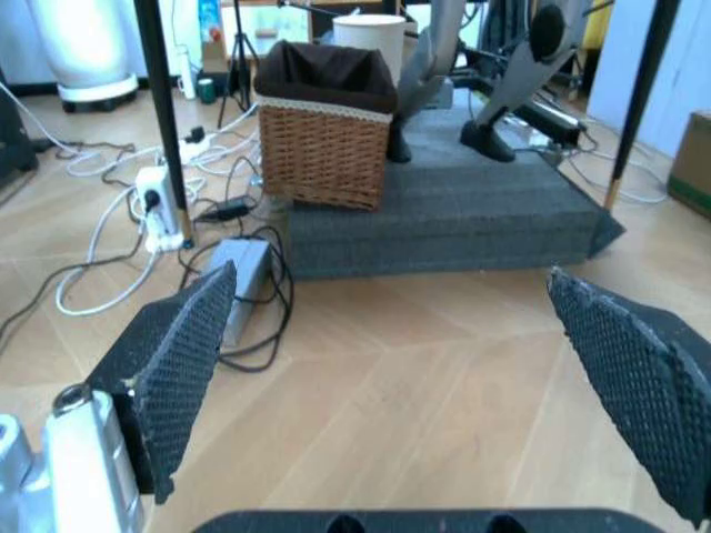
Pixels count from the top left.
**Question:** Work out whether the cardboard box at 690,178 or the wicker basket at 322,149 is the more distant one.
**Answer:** The cardboard box.

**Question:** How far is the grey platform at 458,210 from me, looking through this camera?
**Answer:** Depth: 90.8 cm.

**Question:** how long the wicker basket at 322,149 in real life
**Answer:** around 28.8 cm

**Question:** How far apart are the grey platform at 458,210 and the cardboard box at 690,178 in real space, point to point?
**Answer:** Straight line: 85.3 cm.

